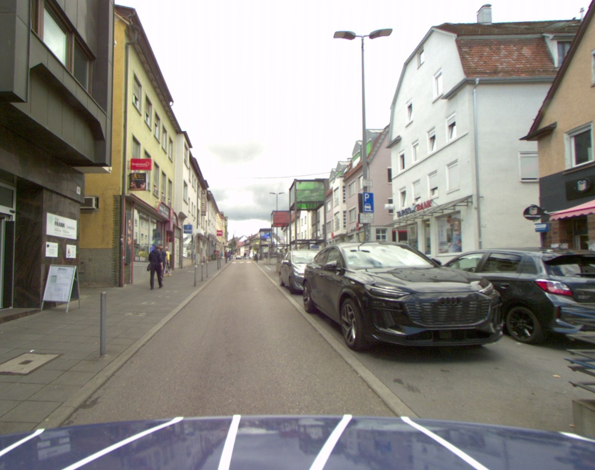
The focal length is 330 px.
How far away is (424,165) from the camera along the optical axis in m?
24.5

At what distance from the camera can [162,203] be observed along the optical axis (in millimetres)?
16552

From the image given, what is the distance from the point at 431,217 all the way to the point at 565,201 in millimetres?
8855

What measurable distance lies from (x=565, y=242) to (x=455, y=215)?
668 cm

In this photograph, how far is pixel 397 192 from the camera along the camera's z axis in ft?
93.0

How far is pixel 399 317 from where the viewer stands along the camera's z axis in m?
4.14

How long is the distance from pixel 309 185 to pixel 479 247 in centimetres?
942

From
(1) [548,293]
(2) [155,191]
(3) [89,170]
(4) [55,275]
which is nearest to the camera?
(1) [548,293]

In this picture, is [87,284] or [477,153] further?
[477,153]

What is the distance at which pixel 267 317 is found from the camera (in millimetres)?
8078

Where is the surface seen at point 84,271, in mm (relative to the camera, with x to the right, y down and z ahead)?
(-8032, 1374, 11029)

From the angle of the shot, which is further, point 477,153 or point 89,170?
point 477,153

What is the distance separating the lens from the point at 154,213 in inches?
599

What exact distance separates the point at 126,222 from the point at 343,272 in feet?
32.2

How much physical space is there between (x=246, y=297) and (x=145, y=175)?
8379 mm

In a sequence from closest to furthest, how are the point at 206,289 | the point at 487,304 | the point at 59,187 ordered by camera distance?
the point at 487,304
the point at 59,187
the point at 206,289

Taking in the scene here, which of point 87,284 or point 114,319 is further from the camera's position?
point 87,284

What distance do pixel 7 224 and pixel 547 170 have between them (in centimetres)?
1892

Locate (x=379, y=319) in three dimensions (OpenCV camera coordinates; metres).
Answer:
(0.98, 1.06, 4.30)

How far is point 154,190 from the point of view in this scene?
644 inches

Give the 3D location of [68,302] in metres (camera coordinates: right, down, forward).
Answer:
(-5.38, 1.59, 6.79)

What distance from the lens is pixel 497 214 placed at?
19559mm

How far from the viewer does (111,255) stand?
1125 cm
